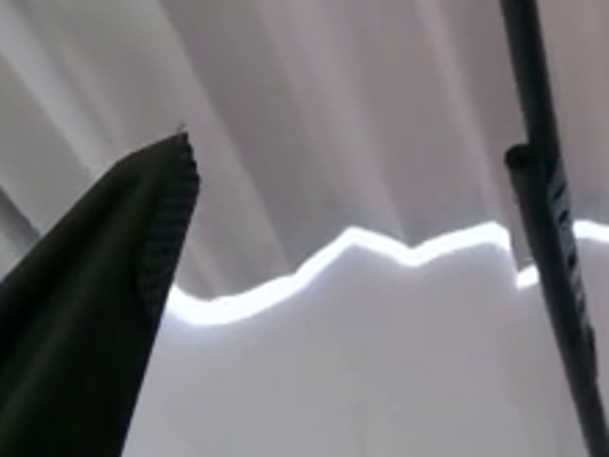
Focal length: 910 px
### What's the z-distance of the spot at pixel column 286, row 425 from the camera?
4 feet.

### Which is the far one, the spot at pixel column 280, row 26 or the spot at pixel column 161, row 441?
The spot at pixel column 161, row 441.

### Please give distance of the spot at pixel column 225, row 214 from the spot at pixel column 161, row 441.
1 foot.

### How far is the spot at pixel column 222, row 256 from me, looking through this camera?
5 feet.

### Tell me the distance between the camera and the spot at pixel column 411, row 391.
4 feet.

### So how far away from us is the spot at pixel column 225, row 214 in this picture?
5 feet.

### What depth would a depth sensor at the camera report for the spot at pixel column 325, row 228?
5 feet.

